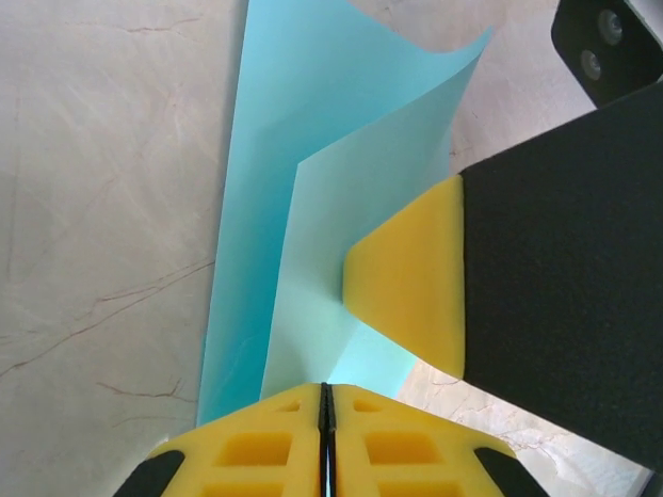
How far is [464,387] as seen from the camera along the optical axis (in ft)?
0.576

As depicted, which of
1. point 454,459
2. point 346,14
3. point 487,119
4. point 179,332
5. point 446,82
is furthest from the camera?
point 487,119

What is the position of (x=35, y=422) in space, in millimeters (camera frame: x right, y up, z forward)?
(-56, -33, 77)

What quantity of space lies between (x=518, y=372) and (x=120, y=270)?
78 millimetres

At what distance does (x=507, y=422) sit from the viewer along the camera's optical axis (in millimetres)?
202

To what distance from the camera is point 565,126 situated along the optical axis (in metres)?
0.068

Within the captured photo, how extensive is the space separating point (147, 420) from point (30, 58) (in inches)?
3.00

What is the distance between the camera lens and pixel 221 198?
0.101 metres

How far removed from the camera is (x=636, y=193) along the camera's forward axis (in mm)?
62

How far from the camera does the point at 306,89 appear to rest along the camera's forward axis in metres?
0.116

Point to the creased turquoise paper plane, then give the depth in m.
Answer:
[265,203], 0.109 m

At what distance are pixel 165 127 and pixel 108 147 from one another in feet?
0.043

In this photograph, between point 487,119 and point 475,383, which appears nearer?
point 475,383

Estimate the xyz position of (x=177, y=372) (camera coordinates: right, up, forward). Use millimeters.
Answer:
(-35, -29, 95)

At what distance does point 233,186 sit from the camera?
103mm

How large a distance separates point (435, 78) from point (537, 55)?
0.093 meters

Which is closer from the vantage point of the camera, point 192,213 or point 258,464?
point 258,464

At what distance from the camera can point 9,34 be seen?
73 millimetres
